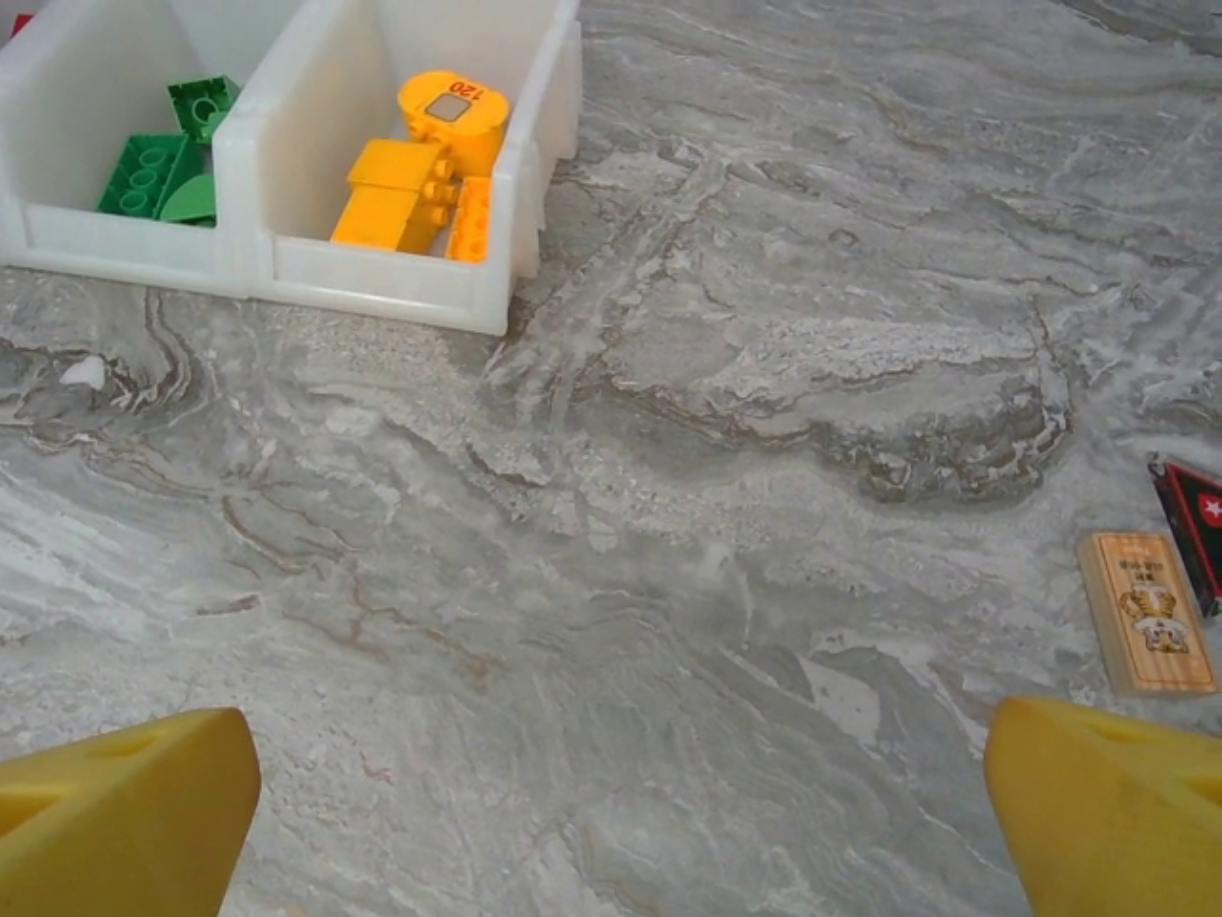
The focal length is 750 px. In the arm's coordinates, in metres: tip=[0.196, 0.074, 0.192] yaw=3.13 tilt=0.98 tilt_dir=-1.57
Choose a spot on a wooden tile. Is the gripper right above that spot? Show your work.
Wooden tile: at (1148, 610)
Going straight down, the gripper lands at: (631, 843)
Gap right in the image ≈ 0.193 m
Gap up in the image ≈ 0.072 m
Image right, in the arm's axes = (cos(yaw), sin(yaw)) = (cos(3.13), sin(3.13)) = (-1.000, 0.012)
Image up, in the arm's axes = (-sin(yaw), cos(yaw)) = (-0.012, -1.000)
Move = gap right × image right + gap up × image up = 0.193 × (-1.000, 0.012) + 0.072 × (-0.012, -1.000) = (-0.194, -0.070) m
Goal = tip + move = (0.196, 0.074) + (-0.194, -0.070) = (0.002, 0.004) m
Distance to move = √((-0.194)² + (-0.070)²) = 0.206 m
Lined up (within 0.02 m)? 0.206 ≥ 0.02, so no
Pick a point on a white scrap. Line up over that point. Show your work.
White scrap: at (83, 369)
Going straight down, the gripper lands at: (631, 843)
Gap right in the image ≈ -0.252 m
Gap up in the image ≈ 0.200 m
Image right, in the arm's axes = (cos(yaw), sin(yaw)) = (cos(3.13), sin(3.13)) = (-1.000, 0.012)
Image up, in the arm's axes = (-sin(yaw), cos(yaw)) = (-0.012, -1.000)
Move = gap right × image right + gap up × image up = -0.252 × (-1.000, 0.012) + 0.200 × (-0.012, -1.000) = (0.250, -0.203) m
Goal = tip + move = (0.196, 0.074) + (0.250, -0.203) = (0.446, -0.129) m
Distance to move = √(0.250² + (-0.203)²) = 0.322 m
Lined up already (within 0.02 m)? 0.322 ≥ 0.02, so no
